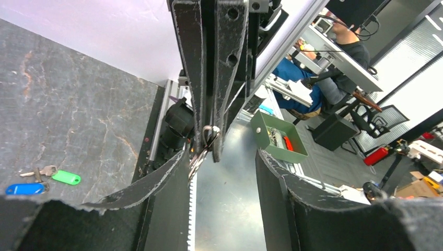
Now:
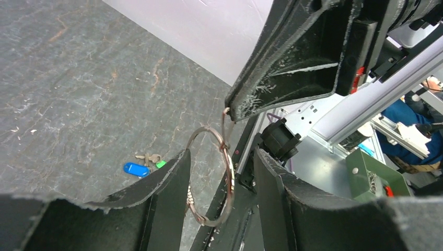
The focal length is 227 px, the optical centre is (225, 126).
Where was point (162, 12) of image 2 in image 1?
out of view
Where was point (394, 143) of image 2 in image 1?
[288, 98]
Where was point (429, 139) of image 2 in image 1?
[311, 90]
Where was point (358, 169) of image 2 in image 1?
[260, 128]
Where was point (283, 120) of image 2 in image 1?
[183, 98]
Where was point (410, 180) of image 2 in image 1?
[307, 124]
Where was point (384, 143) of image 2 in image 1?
[281, 100]
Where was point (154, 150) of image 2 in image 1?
[45, 161]
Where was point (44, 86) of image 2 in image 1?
out of view
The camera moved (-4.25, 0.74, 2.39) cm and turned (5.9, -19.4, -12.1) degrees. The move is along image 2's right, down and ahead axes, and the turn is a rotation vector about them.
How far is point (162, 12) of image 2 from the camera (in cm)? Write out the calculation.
Same point in image 1: out of view, so can't triangulate
Depth by eye ≈ 77.3 cm
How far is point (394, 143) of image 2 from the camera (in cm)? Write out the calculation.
Same point in image 1: (288, 98)
Lens distortion: small
Without the rotation = (288, 98) rotated by (-5.9, 19.4, 12.1) degrees = (385, 144)
Parallax in x = 385 − 394 = -9 px, too small to triangulate
Depth by eye ≈ 119.7 cm
